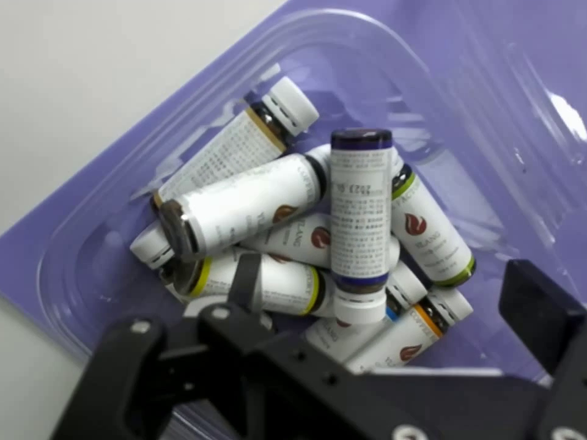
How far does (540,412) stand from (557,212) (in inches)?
7.41

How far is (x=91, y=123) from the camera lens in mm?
194

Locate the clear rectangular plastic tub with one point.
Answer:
(102, 263)

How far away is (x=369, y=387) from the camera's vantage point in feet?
0.27

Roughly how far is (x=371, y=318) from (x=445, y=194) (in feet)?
0.25

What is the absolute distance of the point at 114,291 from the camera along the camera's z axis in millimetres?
220

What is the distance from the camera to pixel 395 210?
19.9 centimetres

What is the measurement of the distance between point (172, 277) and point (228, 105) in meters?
0.08

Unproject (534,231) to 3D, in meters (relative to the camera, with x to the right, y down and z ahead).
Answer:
(0.127, 0.006, 0.235)

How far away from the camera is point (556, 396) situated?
78mm

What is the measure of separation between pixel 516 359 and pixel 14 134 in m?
0.28

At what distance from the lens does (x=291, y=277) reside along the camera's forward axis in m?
0.20

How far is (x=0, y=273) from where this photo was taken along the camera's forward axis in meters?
0.21

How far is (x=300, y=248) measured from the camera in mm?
196

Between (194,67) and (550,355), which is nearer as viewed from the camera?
(550,355)

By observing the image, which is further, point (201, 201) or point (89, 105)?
point (89, 105)

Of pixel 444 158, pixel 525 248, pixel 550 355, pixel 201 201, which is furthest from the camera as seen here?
pixel 525 248

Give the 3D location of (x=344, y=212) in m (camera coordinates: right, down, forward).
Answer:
(0.020, -0.003, 0.176)
